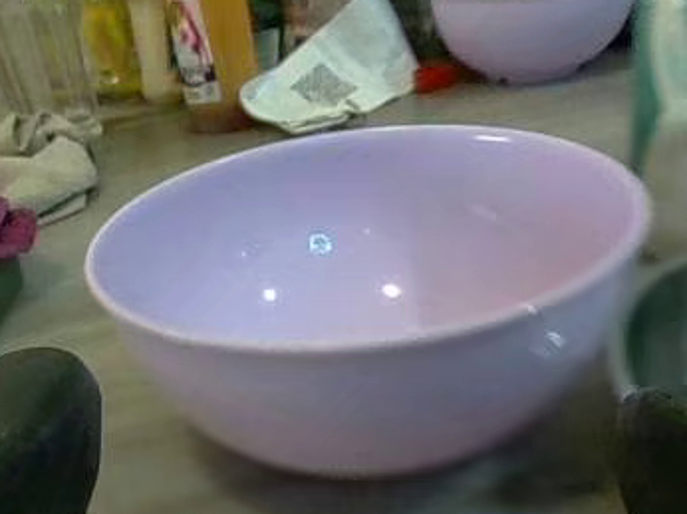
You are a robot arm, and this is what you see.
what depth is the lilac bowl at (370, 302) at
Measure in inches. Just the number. 10.6
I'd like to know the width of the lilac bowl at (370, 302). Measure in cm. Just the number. 11.2
